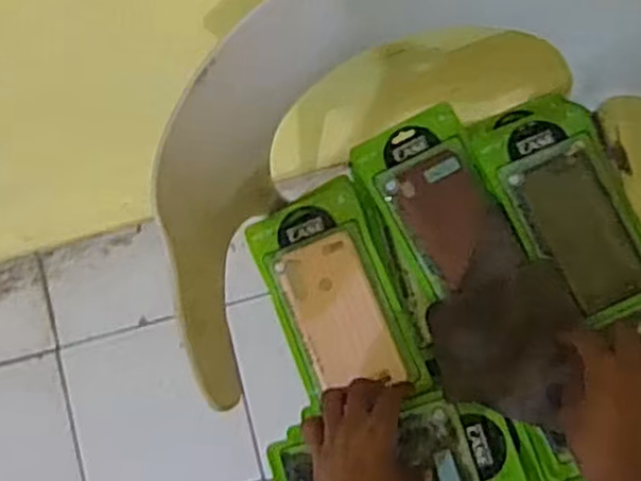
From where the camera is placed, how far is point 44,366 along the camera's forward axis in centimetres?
136.7

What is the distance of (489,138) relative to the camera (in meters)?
0.75

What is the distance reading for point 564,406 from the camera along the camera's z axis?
626mm

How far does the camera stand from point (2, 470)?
1.36m

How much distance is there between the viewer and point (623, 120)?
45.90 inches

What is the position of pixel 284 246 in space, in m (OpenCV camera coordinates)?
(-0.035, 0.006, 0.748)

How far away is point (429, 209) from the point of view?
74.6 centimetres

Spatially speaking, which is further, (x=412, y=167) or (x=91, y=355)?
(x=91, y=355)

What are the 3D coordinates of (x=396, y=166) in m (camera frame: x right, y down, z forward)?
(0.076, -0.074, 0.756)

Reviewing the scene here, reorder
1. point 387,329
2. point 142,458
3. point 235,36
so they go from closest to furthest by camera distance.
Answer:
point 235,36 → point 387,329 → point 142,458

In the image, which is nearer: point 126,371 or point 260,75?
point 260,75

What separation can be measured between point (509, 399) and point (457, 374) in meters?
0.05

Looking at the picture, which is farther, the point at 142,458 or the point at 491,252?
the point at 142,458

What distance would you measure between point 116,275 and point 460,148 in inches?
32.65

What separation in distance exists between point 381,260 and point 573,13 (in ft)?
0.93

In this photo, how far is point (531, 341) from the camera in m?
0.70

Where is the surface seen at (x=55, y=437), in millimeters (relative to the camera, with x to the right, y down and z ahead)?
(-462, 344, 1352)

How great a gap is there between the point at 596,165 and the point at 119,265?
919 mm

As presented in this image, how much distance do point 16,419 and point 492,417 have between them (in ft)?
3.22

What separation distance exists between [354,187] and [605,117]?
67.1 centimetres

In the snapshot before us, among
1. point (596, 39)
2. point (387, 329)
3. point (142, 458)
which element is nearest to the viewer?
point (596, 39)

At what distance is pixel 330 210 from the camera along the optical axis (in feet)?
2.48

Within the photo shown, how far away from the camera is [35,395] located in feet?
4.47
